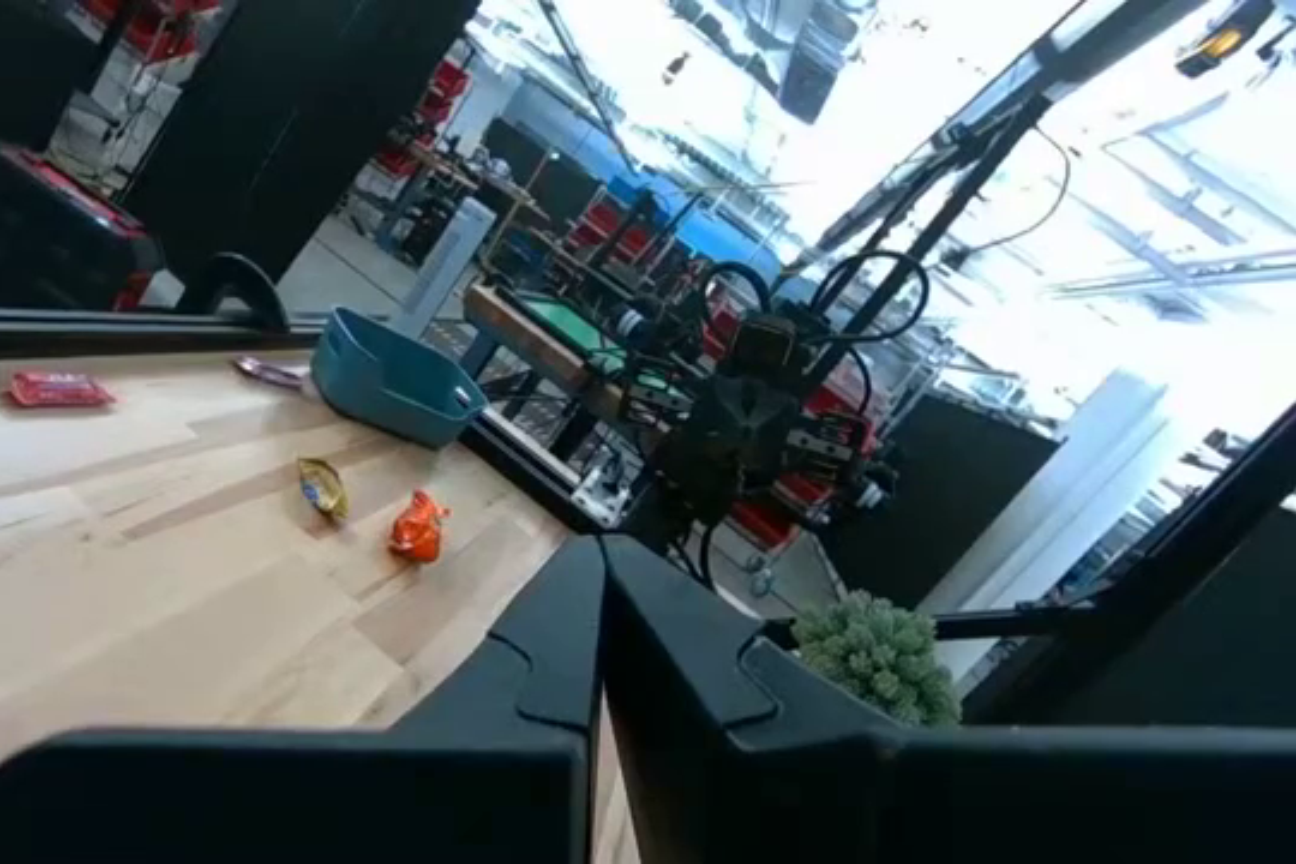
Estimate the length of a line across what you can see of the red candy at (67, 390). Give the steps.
True size ≈ 5.0 cm
Edges: (10, 390), (104, 390)
Apparent size = 104 - 10 = 94 px
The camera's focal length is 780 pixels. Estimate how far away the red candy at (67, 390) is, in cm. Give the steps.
Distance = focal length · true size / apparent size = 780 · 5.0 / 94 = 41.5 cm
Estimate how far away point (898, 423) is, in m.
4.824
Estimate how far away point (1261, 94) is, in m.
2.981
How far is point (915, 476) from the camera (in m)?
4.783
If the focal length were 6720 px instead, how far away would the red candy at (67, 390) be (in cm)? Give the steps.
Distance = focal length · true size / apparent size = 6720 · 5.0 / 94 = 357.4 cm
